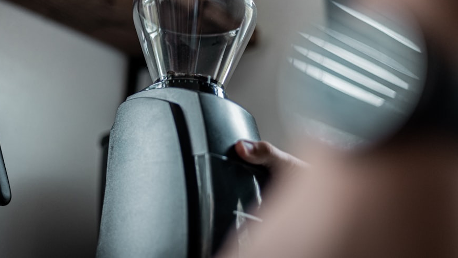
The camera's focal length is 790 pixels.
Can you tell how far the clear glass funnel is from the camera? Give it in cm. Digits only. 87.7
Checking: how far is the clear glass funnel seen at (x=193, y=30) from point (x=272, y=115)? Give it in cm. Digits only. 25.0
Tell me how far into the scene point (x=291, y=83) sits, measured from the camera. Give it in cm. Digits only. 106.1
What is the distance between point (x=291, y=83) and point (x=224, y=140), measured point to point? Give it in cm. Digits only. 32.3
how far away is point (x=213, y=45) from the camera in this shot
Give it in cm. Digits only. 86.7
